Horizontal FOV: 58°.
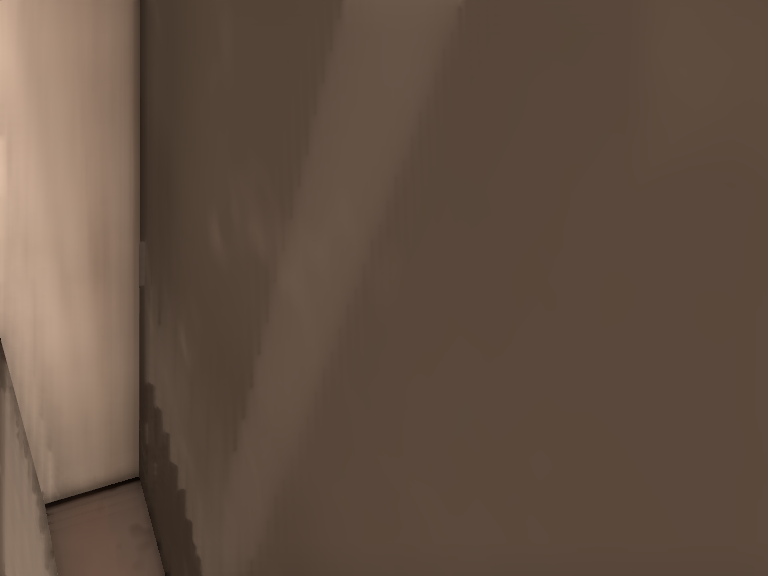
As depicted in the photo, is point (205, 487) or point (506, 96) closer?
point (506, 96)

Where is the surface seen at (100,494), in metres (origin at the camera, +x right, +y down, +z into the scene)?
(-0.384, 0.279, 0.930)

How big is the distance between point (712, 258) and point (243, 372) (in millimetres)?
293

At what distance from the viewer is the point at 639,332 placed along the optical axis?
12.3 cm

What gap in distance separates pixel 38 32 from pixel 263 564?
1.133 feet

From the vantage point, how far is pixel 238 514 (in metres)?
0.440

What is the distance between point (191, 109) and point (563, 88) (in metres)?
0.278

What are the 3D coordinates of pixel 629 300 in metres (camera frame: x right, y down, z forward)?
(0.044, 0.002, 0.124)

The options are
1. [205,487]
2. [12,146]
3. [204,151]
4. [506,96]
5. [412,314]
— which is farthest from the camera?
[205,487]

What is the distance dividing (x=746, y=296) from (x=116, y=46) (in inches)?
17.20

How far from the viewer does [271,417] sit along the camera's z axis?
33.6 centimetres

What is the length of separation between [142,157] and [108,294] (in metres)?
0.173

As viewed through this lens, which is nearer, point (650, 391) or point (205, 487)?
point (650, 391)

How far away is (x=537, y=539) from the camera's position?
161 millimetres

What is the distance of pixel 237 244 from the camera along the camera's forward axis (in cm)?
33.4

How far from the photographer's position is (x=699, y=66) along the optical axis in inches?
4.07

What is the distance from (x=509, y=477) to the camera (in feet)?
0.547

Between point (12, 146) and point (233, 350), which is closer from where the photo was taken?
point (233, 350)

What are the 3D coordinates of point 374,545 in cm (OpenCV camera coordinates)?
(-0.3, 9.3, 25.0)

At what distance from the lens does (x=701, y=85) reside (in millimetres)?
104

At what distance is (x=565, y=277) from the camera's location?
0.137 metres

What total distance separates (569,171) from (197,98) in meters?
0.266

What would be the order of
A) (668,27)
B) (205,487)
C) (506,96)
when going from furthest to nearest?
1. (205,487)
2. (506,96)
3. (668,27)
